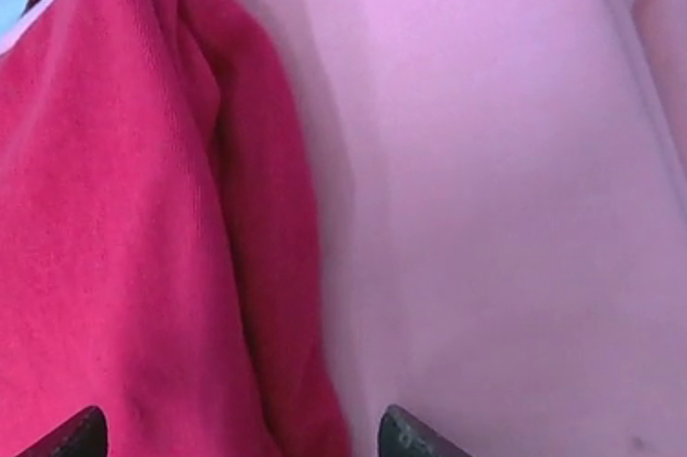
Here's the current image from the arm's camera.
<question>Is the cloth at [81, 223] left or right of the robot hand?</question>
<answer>left</answer>
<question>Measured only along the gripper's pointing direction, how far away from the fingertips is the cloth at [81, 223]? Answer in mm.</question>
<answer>about 43 mm</answer>
